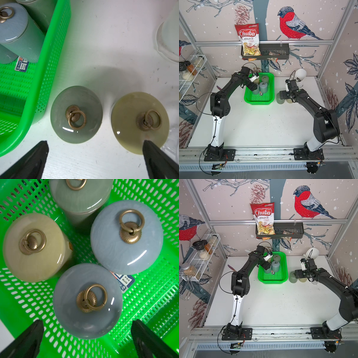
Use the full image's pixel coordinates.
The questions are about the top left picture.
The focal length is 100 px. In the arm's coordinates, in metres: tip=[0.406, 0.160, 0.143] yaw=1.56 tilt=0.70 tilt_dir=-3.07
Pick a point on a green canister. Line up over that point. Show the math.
Green canister: at (76, 114)
Where the gripper would land: (97, 135)
Gap right in the image ≈ -0.027 m
Gap up in the image ≈ 0.026 m
Image right, in the arm's axes = (cos(yaw), sin(yaw)) = (cos(1.56), sin(1.56)) = (0.011, 1.000)
Image up, in the arm's axes = (-sin(yaw), cos(yaw)) = (-1.000, 0.011)
Move = gap right · image right + gap up · image up = -0.027 · (0.011, 1.000) + 0.026 · (-1.000, 0.011) = (-0.026, -0.027) m
New position = tip + move = (0.406, 0.160) + (-0.026, -0.027) = (0.380, 0.133) m
Length of the move = √((-0.026)² + (-0.027)²) = 0.037 m
Already lined up (within 0.02 m)? 0.037 ≥ 0.02, so no
